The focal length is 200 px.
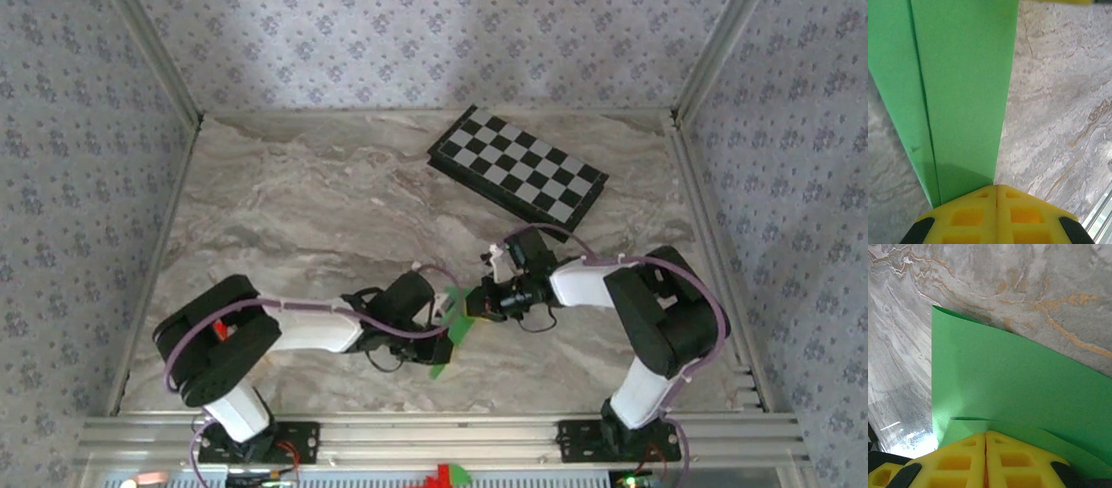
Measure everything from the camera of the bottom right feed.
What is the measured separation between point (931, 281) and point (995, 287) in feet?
0.143

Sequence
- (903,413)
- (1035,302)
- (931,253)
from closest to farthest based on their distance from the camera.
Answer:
1. (1035,302)
2. (931,253)
3. (903,413)

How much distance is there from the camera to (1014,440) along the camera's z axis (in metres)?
0.079

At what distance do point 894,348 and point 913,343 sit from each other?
4.2cm

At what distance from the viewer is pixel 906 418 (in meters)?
0.183

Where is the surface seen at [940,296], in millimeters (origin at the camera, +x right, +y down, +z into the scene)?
(-24, -33, 95)

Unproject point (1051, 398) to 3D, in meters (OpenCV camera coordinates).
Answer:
(0.020, 0.010, 0.065)

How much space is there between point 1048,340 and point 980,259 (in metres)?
0.039

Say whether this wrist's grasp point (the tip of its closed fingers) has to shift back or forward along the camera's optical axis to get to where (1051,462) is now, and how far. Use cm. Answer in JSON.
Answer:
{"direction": "back", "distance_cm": 3.0}

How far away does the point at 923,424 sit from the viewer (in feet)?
0.506

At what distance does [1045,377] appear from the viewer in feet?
0.211

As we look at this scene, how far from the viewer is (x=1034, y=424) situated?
7.2 centimetres

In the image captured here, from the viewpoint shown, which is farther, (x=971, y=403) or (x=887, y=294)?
(x=887, y=294)

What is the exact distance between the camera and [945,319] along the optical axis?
3.51 inches

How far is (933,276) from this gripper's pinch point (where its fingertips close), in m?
0.083

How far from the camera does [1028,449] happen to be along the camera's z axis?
0.072 m

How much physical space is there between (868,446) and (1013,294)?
186 mm

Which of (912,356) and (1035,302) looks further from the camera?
(912,356)

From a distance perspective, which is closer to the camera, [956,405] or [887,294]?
[956,405]

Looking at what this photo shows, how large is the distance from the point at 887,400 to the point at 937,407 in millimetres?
127

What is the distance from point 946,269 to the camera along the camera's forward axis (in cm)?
8.7

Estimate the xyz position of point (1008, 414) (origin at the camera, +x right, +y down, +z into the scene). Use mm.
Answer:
(7, 19, 80)

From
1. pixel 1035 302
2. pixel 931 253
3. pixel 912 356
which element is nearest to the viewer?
pixel 1035 302

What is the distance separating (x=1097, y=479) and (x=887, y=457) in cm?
13.4

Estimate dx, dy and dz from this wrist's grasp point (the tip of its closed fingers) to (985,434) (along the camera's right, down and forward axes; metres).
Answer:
(-0.001, -0.006, -0.006)

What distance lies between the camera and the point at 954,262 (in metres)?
0.082

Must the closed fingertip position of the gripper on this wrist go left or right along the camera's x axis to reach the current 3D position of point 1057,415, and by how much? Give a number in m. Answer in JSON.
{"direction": "right", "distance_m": 0.023}
